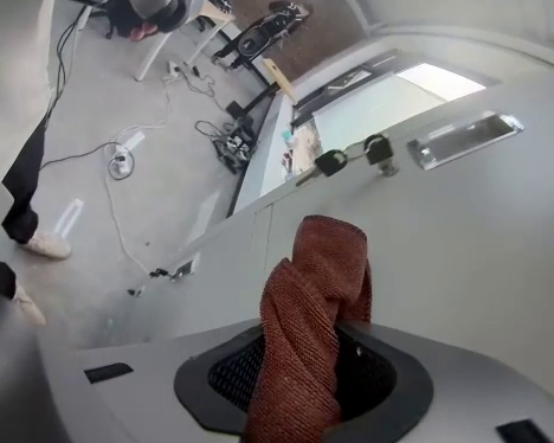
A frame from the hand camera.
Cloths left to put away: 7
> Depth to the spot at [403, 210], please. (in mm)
109
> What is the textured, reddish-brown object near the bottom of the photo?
It is a bunched-up cloth or towel.
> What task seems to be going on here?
The gripper seems to be handling a reddish-brown cloth, perhaps to put it away or wipe something.
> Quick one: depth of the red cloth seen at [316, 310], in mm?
78
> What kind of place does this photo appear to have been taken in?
It looks like an indoor workspace or lab with a grey floor and cables lying about.
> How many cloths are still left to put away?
7 cloths
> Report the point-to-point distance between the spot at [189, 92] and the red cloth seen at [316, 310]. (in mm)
2229
